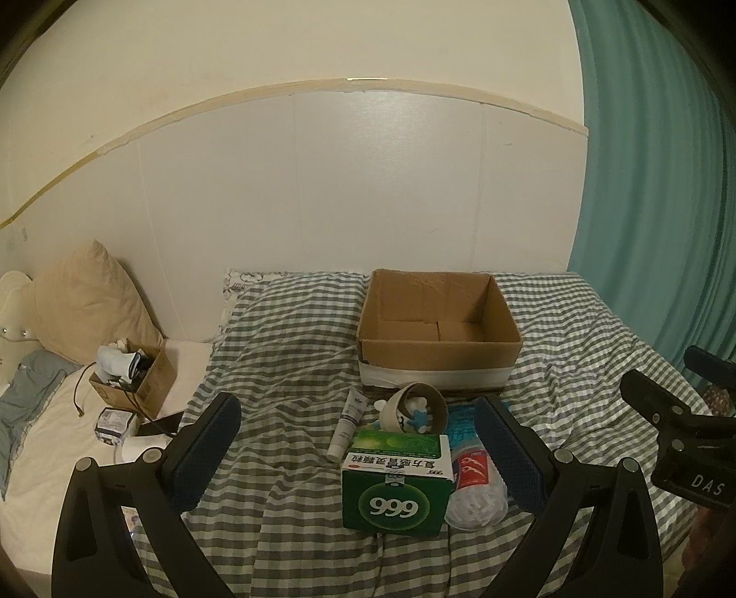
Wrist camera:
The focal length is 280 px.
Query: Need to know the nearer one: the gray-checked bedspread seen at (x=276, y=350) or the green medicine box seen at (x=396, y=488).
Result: green medicine box
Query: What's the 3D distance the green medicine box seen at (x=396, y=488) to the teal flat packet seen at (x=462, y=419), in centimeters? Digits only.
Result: 17.9
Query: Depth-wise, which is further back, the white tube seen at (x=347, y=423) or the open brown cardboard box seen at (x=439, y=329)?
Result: open brown cardboard box
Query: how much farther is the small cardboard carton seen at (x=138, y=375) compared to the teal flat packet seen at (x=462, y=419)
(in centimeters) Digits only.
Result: 15.2
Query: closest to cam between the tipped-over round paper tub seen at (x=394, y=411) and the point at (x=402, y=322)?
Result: tipped-over round paper tub seen at (x=394, y=411)
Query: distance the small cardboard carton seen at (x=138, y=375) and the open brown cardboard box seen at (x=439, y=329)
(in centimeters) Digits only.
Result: 64.7
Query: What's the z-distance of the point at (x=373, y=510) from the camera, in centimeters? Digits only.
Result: 19.5
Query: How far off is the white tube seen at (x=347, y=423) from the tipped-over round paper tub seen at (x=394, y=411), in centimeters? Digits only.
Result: 6.3
